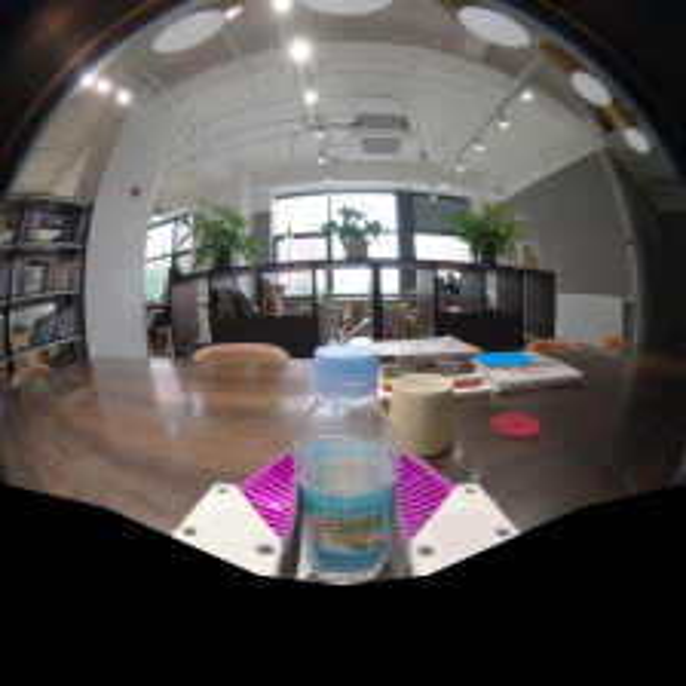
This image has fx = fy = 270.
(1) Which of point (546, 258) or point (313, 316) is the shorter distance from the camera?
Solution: point (313, 316)
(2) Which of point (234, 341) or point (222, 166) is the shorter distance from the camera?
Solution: point (234, 341)
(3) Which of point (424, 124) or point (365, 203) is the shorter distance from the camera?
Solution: point (424, 124)
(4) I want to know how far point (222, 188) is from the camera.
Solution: 16.9 ft
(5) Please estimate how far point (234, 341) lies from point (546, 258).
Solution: 15.6 ft
